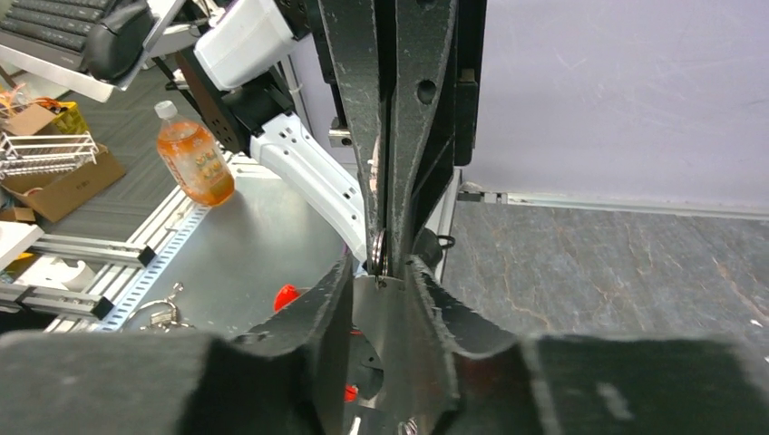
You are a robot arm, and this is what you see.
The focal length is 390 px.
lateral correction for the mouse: Left by 0.279 metres.
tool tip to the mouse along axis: 0.333 metres.
